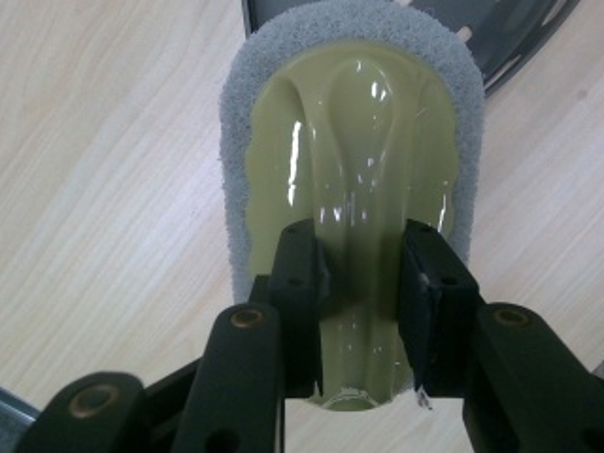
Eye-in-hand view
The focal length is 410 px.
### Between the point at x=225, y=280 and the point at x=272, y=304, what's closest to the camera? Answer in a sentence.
The point at x=272, y=304 sits closer.

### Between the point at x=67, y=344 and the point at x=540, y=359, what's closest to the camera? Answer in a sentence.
The point at x=540, y=359 sits closer.

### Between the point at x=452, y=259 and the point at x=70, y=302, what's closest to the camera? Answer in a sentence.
The point at x=452, y=259 sits closer.

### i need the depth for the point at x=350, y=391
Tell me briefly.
10.5 centimetres or so.

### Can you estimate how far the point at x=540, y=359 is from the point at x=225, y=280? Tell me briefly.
24.2 centimetres

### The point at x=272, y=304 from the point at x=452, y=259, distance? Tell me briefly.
roughly 3.8 centimetres

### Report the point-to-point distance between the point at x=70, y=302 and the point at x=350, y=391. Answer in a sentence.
That's roughly 25.2 centimetres.

